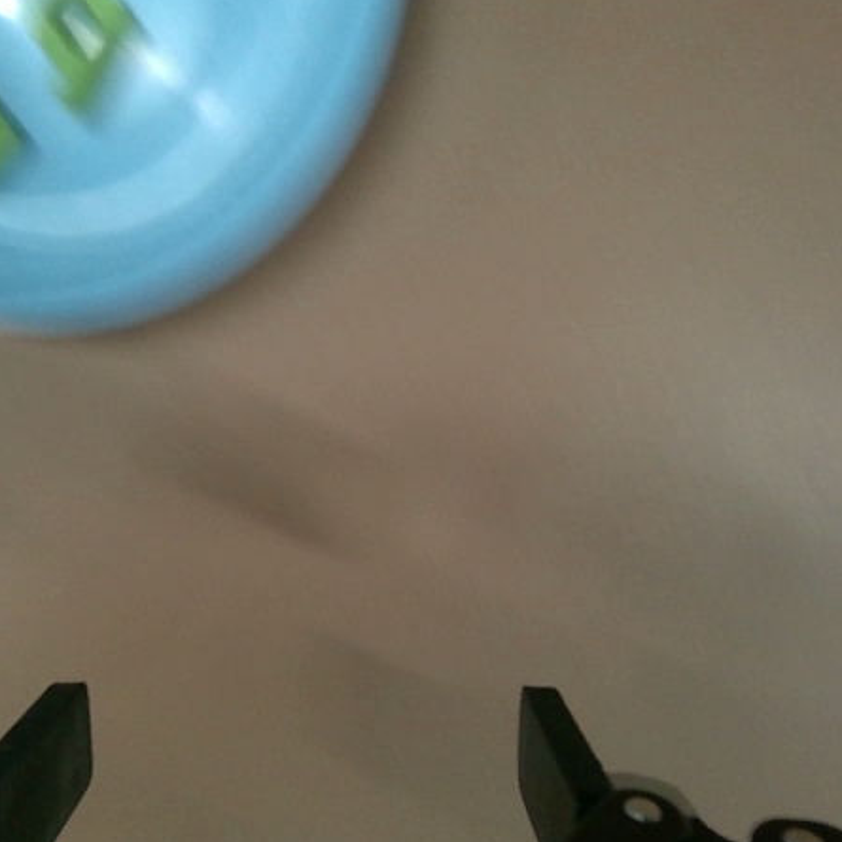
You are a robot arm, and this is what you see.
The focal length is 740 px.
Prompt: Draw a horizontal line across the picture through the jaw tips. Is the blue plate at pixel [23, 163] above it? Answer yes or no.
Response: Yes.

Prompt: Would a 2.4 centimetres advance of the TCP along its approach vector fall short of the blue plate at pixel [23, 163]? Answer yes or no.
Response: Yes

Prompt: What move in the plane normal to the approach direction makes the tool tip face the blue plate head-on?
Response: Just 8.3 centimetres left and 14.0 centimetres up.

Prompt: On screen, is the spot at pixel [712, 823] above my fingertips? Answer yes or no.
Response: No.

